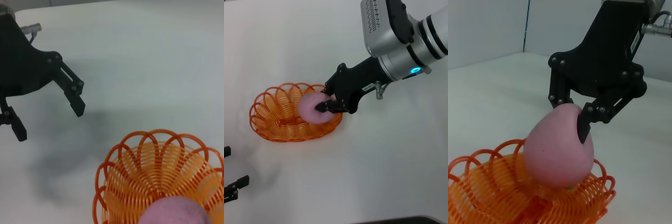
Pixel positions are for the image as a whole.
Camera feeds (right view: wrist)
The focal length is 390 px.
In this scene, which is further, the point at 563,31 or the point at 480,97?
the point at 563,31

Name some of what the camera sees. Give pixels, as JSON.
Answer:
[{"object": "peach", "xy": [556, 152]}]

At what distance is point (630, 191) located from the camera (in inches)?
15.11

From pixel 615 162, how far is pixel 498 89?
256mm

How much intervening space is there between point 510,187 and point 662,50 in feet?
1.791

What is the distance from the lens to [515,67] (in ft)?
2.481

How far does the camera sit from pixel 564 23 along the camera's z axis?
2.746 feet

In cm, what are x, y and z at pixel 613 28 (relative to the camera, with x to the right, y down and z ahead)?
(4.1, -6.5, 31.1)

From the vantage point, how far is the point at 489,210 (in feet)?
1.027

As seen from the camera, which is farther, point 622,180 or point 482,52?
point 482,52

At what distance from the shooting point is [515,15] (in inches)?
32.00

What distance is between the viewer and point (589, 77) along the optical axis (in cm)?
30.2

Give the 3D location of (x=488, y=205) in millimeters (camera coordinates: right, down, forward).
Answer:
(-58, 76, 317)

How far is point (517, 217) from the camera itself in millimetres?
314

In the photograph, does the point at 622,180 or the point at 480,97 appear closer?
the point at 622,180

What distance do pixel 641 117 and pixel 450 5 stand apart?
0.347m

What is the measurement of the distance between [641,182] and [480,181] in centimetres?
16.6

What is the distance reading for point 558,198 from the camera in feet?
1.126
